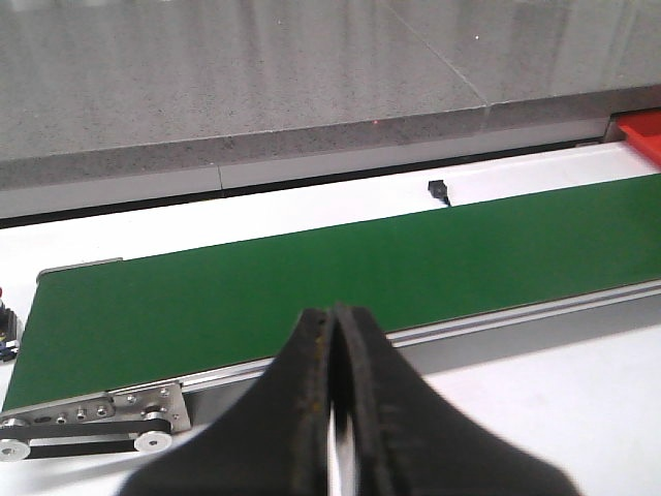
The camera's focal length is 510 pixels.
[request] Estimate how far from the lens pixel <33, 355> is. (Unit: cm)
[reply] 41.5
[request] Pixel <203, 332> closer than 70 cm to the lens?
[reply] Yes.
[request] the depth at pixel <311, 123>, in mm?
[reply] 654
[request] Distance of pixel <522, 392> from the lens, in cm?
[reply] 45.6
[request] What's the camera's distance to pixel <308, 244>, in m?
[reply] 0.512
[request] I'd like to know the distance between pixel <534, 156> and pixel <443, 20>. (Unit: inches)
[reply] 14.4
